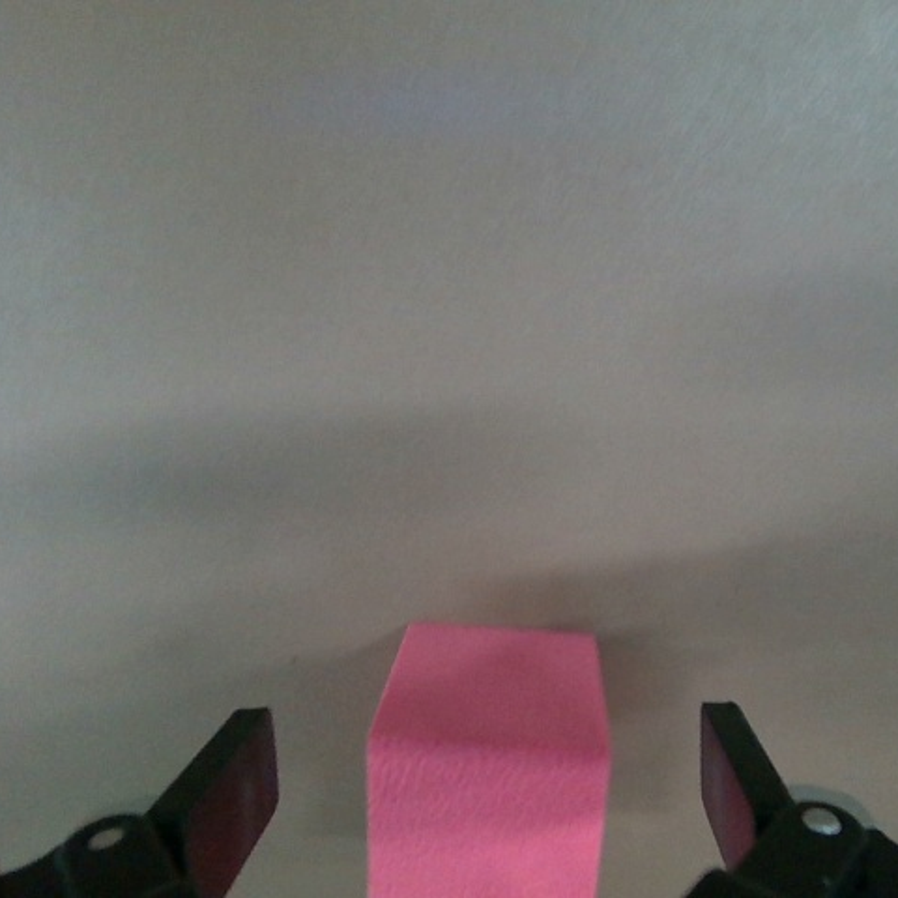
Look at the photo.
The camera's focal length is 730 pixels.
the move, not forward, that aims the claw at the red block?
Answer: Move 0.0 cm to the right and 1.1 cm down.
